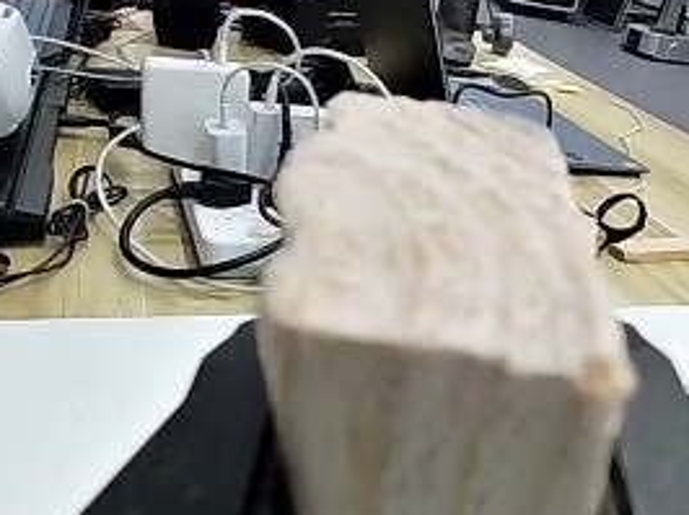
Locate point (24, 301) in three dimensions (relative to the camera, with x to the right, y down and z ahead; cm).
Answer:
(-18.2, 2.6, 47.8)

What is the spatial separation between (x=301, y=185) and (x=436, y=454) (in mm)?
27

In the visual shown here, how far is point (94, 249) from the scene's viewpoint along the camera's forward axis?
0.54m

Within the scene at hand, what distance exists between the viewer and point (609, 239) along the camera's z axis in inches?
25.96

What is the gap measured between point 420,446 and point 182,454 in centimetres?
2.1

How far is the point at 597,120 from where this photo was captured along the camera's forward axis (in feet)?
3.43

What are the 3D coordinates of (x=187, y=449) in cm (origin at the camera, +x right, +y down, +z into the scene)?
(-1.3, 1.6, 6.7)

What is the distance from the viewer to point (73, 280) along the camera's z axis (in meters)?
0.51

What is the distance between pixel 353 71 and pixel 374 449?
2.956ft

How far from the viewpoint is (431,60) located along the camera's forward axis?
2.702 feet

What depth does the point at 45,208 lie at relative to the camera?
21.31 inches

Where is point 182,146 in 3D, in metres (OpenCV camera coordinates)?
(-0.116, -0.080, 0.594)

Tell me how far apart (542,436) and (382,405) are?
0.01 meters

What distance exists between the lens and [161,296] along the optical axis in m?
0.50

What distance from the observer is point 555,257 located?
6.2cm

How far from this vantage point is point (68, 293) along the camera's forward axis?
0.49 metres
